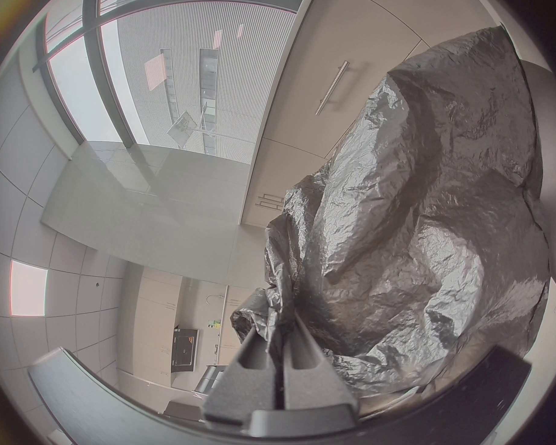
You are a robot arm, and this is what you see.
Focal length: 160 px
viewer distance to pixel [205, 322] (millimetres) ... 2138
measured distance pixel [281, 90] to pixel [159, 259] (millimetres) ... 1102
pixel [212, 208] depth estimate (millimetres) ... 1123
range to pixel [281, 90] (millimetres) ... 318
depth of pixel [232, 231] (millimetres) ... 1116
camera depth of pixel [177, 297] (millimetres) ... 2011
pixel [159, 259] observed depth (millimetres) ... 859
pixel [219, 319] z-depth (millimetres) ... 2204
